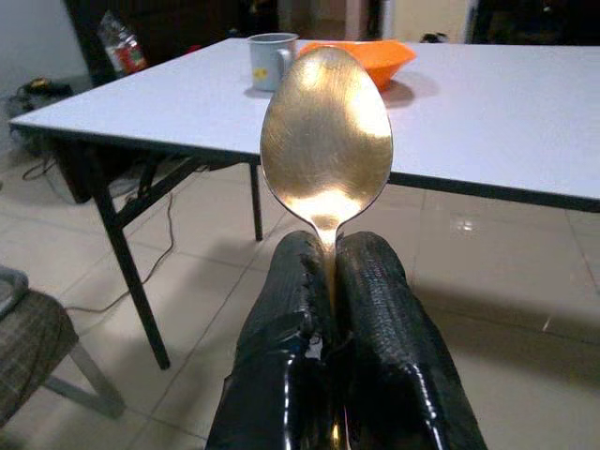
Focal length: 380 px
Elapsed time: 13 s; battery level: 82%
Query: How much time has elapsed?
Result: The elapsed time is 13 s.
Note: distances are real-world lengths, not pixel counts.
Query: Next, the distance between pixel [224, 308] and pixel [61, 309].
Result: Taking depth into account, pixel [224, 308] and pixel [61, 309] are 17.4 inches apart.
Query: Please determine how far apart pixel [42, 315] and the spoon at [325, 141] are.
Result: Taking depth into account, pixel [42, 315] and the spoon at [325, 141] are 28.3 inches apart.
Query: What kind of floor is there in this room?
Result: The floor is covered in light-coloured, shiny tiles.
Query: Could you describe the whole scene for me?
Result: In the foreground, two black gripper fingers hold a worn, golden-looking spoon with its bowl at the top. Behind it is a white table with dark legs, with a light grey mug and a bright orange object on top. The room has a pale tiled floor with a cable running across it, and part of a seat with a checked cover shows at the left.
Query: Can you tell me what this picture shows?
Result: A black gripper holds a metal spoon upright in front of a white-topped table with a mug and an orange object on it.
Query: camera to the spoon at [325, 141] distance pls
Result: By my estimate, the spoon at [325, 141] is 4.5 inches from the camera.
